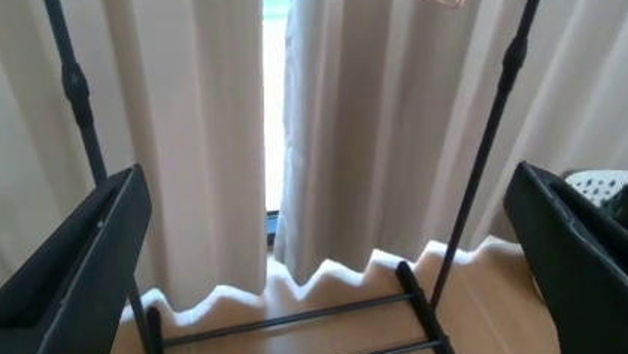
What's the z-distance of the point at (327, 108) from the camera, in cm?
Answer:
112.0 cm
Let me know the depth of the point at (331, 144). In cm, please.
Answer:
120.3 cm
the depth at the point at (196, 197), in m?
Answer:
1.202 m
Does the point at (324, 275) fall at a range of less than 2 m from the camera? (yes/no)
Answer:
yes
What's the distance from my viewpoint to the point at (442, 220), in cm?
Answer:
155.0 cm
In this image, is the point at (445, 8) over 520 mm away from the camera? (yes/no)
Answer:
yes
